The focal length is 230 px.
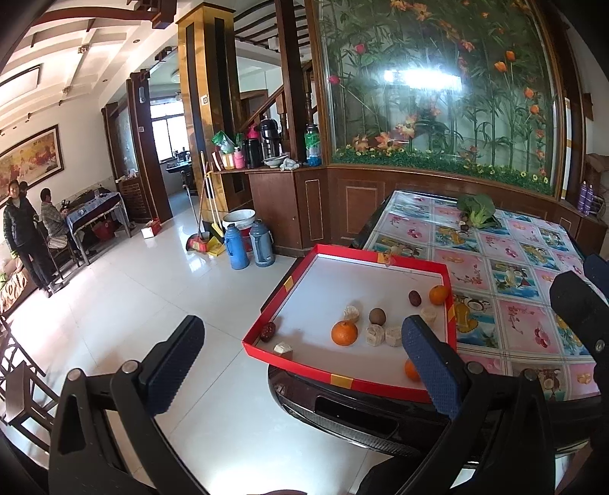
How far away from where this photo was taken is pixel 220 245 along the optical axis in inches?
83.06

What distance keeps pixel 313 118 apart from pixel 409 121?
0.680 meters

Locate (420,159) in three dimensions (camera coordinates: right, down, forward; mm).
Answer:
(756, -585, 1282)

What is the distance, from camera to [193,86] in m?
1.539

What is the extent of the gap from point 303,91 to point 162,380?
6.034ft

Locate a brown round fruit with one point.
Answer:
[377, 315]

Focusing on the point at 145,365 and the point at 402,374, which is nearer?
the point at 145,365

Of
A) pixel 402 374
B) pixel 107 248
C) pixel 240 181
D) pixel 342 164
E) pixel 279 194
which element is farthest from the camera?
pixel 107 248

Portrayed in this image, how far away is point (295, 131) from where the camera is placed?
4.870ft

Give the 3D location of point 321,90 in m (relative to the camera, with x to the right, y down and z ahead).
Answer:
(0.130, -1.073, 1.291)

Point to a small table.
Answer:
[96, 208]

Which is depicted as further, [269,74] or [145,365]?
[269,74]

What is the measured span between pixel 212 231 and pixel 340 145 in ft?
4.648

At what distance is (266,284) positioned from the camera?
5.345 feet

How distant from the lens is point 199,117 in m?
1.677

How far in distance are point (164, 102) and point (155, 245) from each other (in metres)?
3.635

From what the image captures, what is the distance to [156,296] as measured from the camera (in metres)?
1.569

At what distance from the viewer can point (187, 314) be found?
4.574 feet

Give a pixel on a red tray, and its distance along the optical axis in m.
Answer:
(334, 377), 0.220 m

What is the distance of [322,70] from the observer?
1.227m
